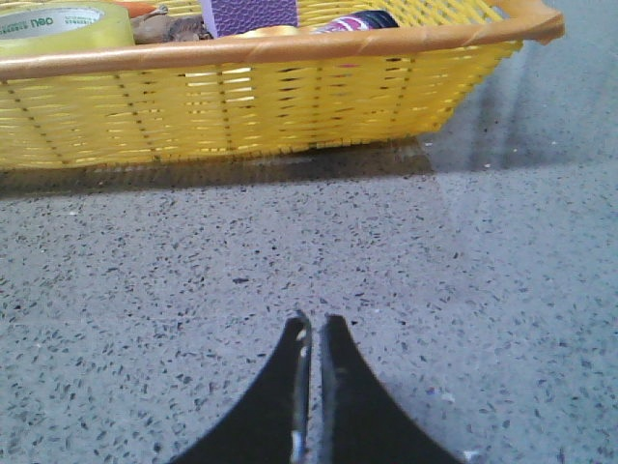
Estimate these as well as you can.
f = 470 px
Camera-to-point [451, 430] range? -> 14.0 cm
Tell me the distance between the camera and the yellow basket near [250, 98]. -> 21.0 cm
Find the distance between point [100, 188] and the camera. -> 24.8 cm
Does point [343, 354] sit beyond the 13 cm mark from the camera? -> No
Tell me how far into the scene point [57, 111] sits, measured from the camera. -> 21.0 cm
